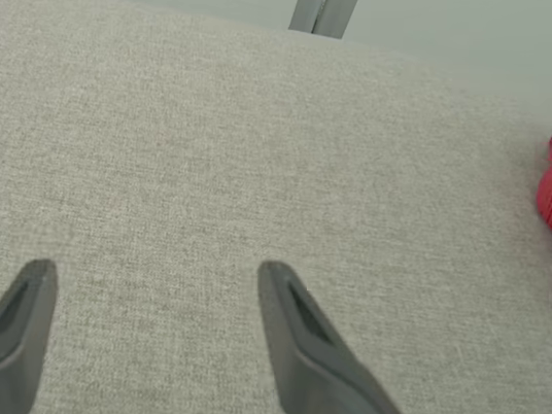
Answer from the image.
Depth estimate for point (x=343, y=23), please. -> 71.5cm
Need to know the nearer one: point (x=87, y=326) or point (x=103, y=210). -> point (x=87, y=326)
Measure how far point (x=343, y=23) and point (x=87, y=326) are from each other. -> 64.5cm
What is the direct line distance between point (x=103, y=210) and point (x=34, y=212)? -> 2.6cm
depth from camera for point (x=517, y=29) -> 75.8cm
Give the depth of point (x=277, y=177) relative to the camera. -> 23.3cm
